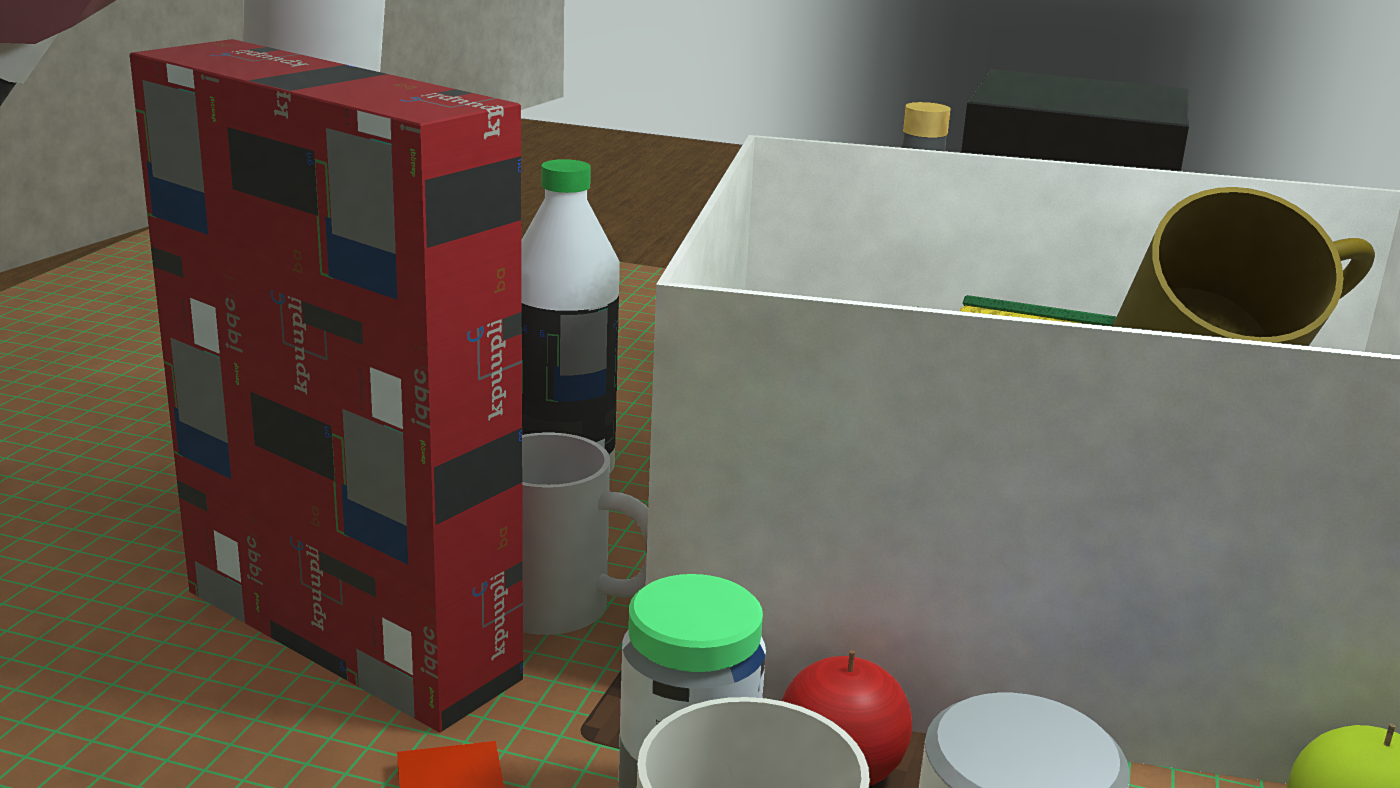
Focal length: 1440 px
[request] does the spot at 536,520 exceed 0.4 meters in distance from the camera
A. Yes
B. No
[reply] A.
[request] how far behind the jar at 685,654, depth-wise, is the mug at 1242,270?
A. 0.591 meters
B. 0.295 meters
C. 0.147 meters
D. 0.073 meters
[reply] C.
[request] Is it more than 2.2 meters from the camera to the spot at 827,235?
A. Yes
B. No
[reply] B.
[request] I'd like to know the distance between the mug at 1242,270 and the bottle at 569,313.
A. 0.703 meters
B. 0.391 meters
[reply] B.
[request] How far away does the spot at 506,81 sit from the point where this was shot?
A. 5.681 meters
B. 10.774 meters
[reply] A.
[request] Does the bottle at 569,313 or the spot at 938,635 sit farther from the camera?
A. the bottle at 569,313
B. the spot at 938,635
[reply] A.
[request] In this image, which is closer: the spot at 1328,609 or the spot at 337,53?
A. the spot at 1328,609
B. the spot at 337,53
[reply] A.
